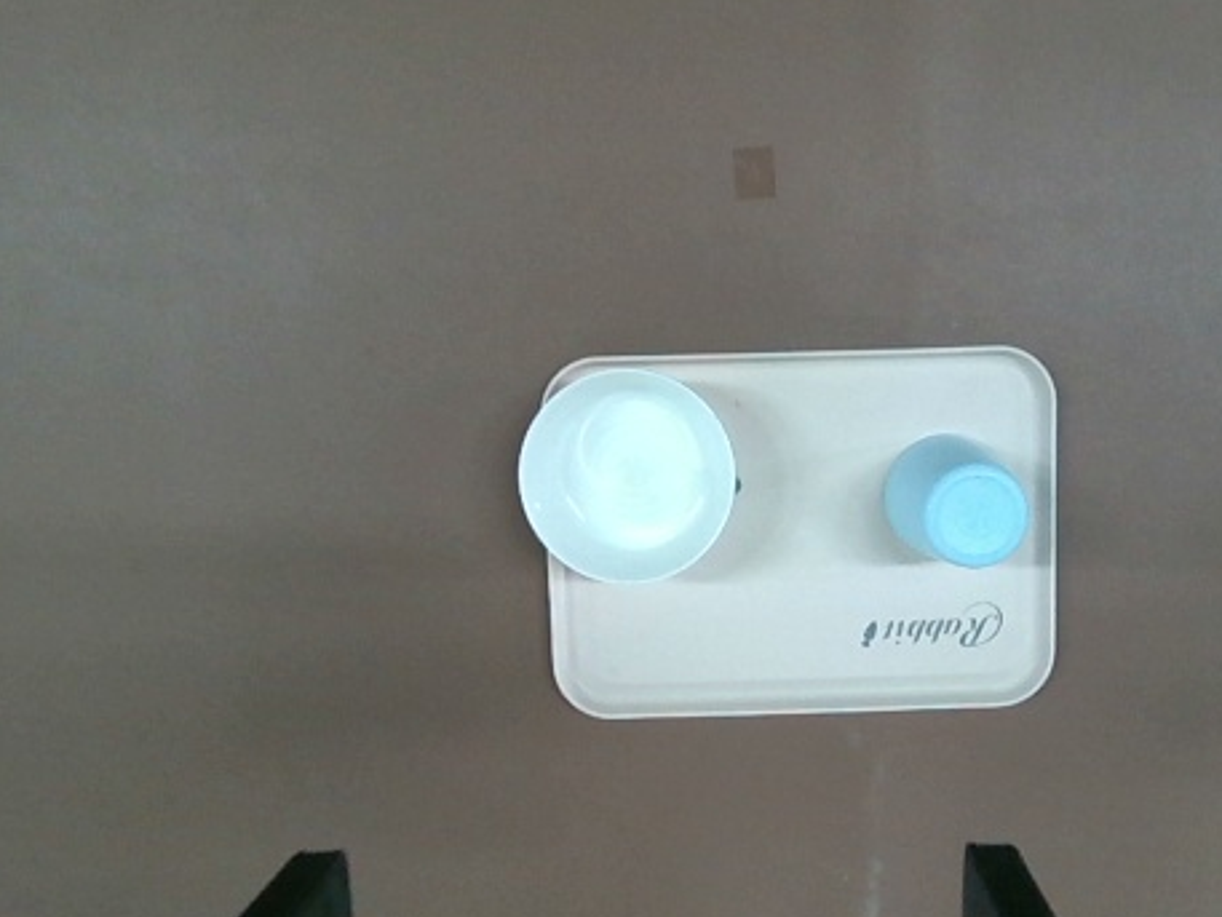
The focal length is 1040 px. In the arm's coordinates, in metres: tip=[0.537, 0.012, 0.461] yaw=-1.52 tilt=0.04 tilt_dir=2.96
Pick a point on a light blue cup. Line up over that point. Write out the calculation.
Light blue cup: at (955, 498)
Spot straight below the gripper: (716, 492)
Gap right in the picture ≈ 0.125 m
Gap up in the picture ≈ 0.002 m
Picture right, in the arm's axes = (cos(yaw), sin(yaw)) = (cos(-1.52), sin(-1.52)) = (0.051, -0.999)
Picture up, in the arm's axes = (-sin(yaw), cos(yaw)) = (0.999, 0.051)
Move = gap right × picture right + gap up × picture up = 0.125 × (0.051, -0.999) + 0.002 × (0.999, 0.051) = (0.008, -0.125) m
Target = tip + move = (0.537, 0.012) + (0.008, -0.125) = (0.545, -0.113) m
Distance to move = √(0.008² + (-0.125)²) = 0.125 m
Lined up already (within 0.02 m)? 0.125 ≥ 0.02, so no
